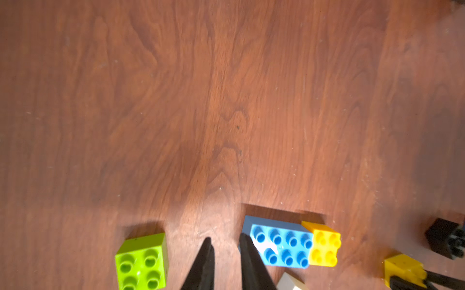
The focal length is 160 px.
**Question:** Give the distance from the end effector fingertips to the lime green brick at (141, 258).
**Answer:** 7.4 cm

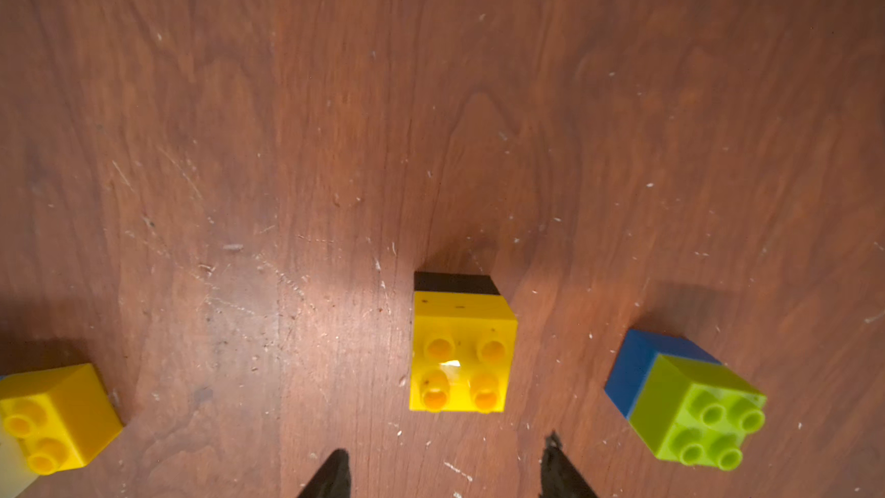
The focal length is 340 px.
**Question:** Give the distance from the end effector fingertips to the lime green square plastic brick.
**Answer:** 8.6 cm

